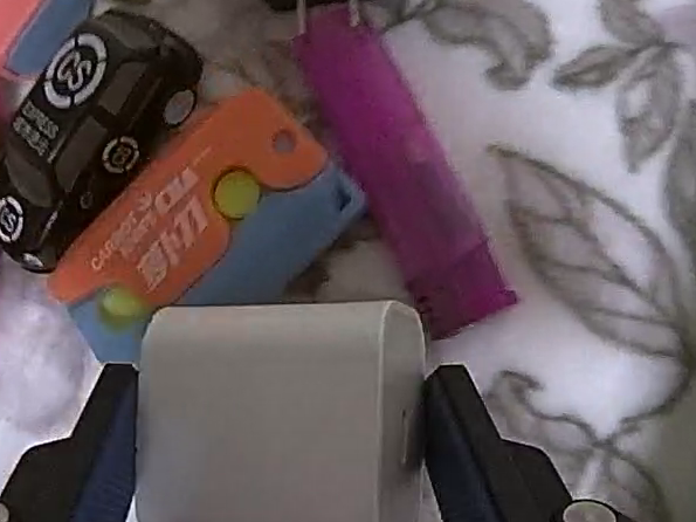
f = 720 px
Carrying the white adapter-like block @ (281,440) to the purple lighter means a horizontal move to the right in the frame.
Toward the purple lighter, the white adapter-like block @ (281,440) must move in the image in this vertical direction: up.
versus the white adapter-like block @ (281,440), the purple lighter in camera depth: farther
